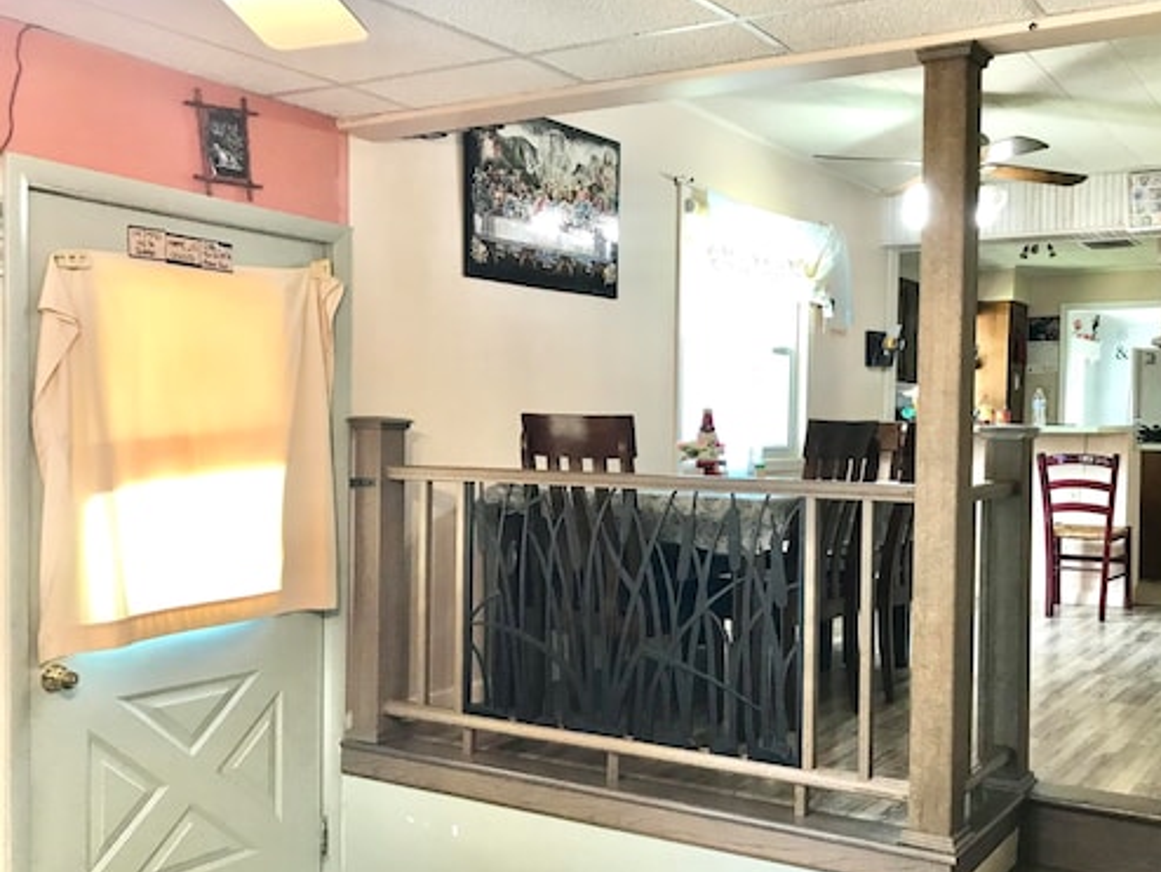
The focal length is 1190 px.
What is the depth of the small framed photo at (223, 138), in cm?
313.3
